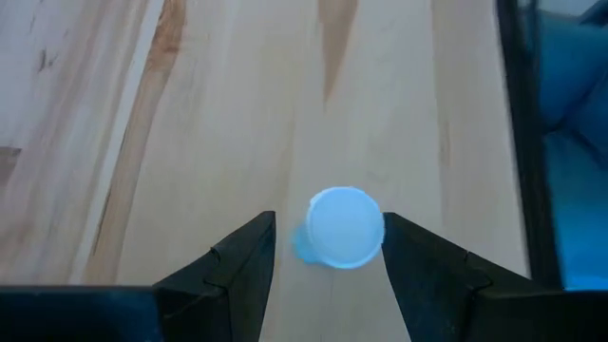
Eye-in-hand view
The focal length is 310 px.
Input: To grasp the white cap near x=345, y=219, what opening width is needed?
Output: Around 2.6cm, I'd say.
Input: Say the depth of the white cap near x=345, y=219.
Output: 10.2cm.
